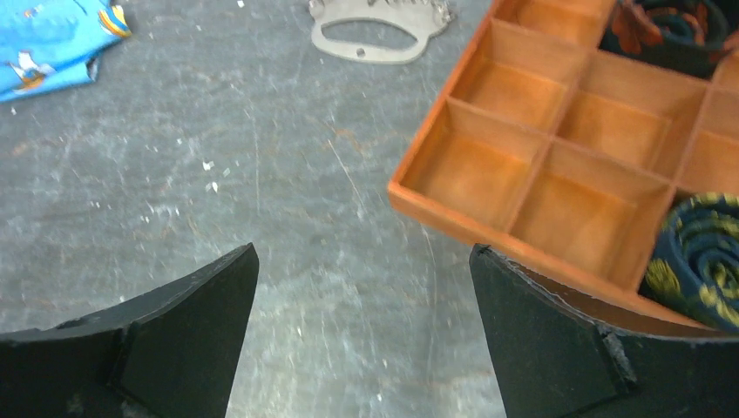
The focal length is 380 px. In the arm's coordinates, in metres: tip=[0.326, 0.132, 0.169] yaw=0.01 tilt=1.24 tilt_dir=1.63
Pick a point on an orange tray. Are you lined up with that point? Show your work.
Orange tray: at (573, 174)
Where the gripper would land if it went straight down: (395, 300)
Offset right in the picture: about 0.144 m
Offset up in the picture: about 0.092 m
Picture right, in the arm's axes = (cos(yaw), sin(yaw)) = (cos(0.01), sin(0.01)) = (1.000, 0.010)
Picture up, in the arm's axes = (-sin(yaw), cos(yaw)) = (-0.010, 1.000)
Move = offset right * picture right + offset up * picture up = 0.144 * (1.000, 0.010) + 0.092 * (-0.010, 1.000) = (0.143, 0.093) m
New position = tip + move = (0.326, 0.132) + (0.143, 0.093) = (0.469, 0.225) m
Length of the move = sqrt(0.143^2 + 0.093^2) = 0.171 m
Lined up (within 0.02 m)? 0.171 >= 0.02, so no
